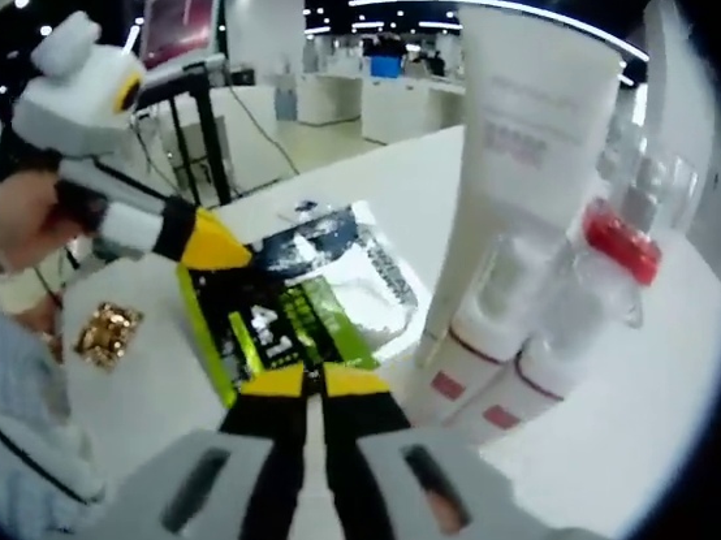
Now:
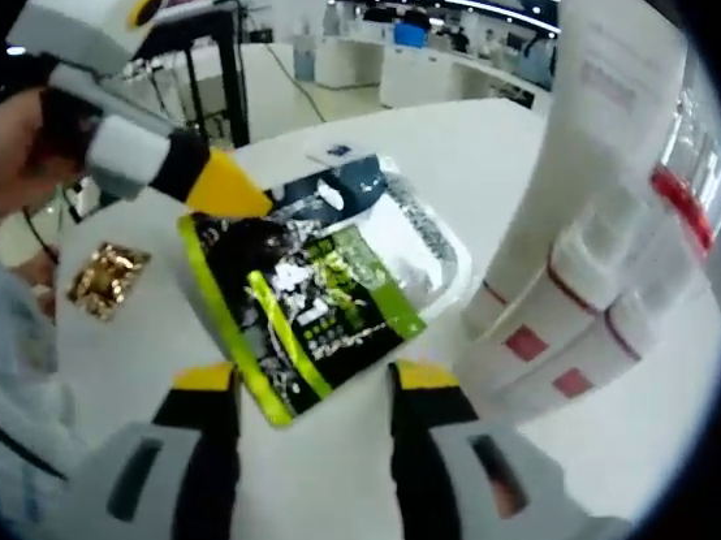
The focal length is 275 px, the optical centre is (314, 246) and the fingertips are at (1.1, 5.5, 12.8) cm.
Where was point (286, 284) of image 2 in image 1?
[259, 323]
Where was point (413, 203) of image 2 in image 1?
[380, 253]
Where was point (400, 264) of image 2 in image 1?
[360, 310]
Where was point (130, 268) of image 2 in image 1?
[127, 326]
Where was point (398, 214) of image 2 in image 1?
[366, 262]
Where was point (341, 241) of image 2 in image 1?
[309, 289]
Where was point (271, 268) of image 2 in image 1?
[248, 310]
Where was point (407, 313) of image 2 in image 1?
[362, 353]
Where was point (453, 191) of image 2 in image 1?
[415, 236]
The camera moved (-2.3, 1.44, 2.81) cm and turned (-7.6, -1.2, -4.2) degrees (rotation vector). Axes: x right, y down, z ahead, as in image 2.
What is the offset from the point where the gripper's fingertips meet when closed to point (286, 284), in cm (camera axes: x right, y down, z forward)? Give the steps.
Match in image 1: (259, 323)
Lens distortion: too large to triangulate
Depth ≈ 13.4 cm
Right of the camera = (x - centre x) * depth / focal length = (286 - 314) * 13.4 / 275 = -1.4 cm
Down from the camera = (y - centre y) * depth / focal length = (284 - 246) * 13.4 / 275 = 1.9 cm
From the fingertips = (right, down, depth) - fingertips = (-1.4, 1.9, 13.4) - (1.1, 5.5, 12.8) = (-2.5, -3.6, 0.6) cm
Would the fingertips close on that exact spot? no
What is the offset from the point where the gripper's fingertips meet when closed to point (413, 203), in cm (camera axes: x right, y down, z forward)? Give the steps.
Match in image 1: (380, 253)
Lens distortion: too large to triangulate
Depth ≈ 17.2 cm
Right of the camera ≈ 6.5 cm
Down from the camera ≈ -2.9 cm
From the fingertips = (right, down, depth) - fingertips = (6.5, -2.9, 17.2) - (1.1, 5.5, 12.8) = (5.4, -8.4, 4.4) cm
Would the fingertips close on that exact spot? no
